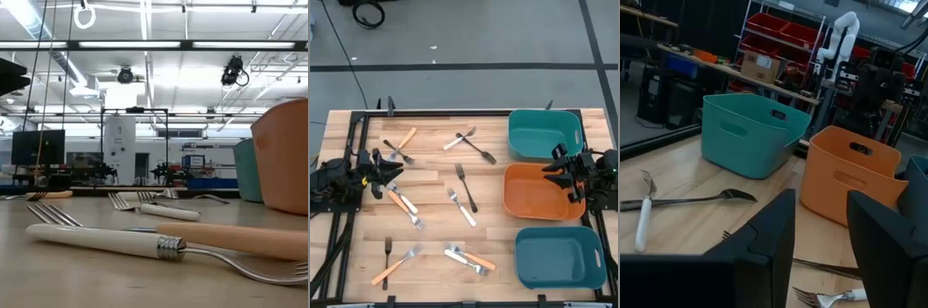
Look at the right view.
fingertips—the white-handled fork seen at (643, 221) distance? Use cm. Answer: Close to 30.3 cm.
